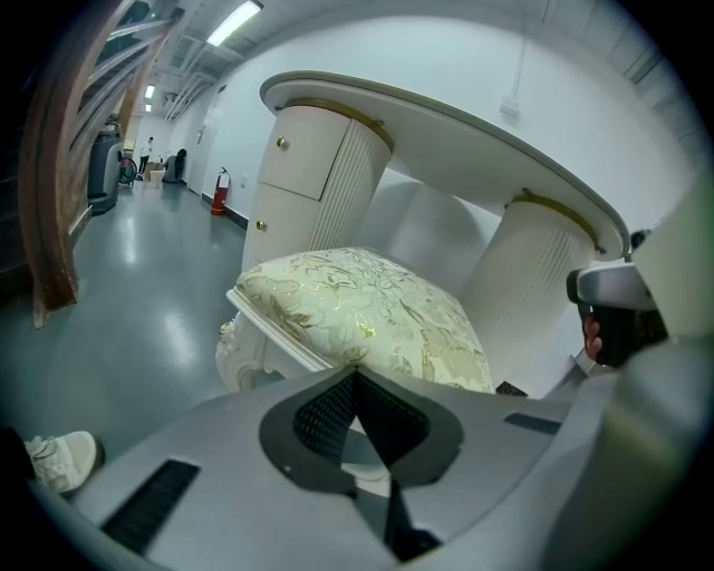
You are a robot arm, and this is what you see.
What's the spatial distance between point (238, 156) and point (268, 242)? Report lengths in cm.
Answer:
My estimate is 145.3 cm.
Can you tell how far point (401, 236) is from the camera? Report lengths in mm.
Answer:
840 mm from the camera.
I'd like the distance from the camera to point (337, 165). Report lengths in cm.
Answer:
Roughly 39.1 cm from the viewpoint.
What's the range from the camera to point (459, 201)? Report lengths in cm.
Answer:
Roughly 68.5 cm from the viewpoint.
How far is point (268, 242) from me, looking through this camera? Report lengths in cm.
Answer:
It's about 45.7 cm away.
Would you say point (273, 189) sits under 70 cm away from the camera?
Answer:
yep
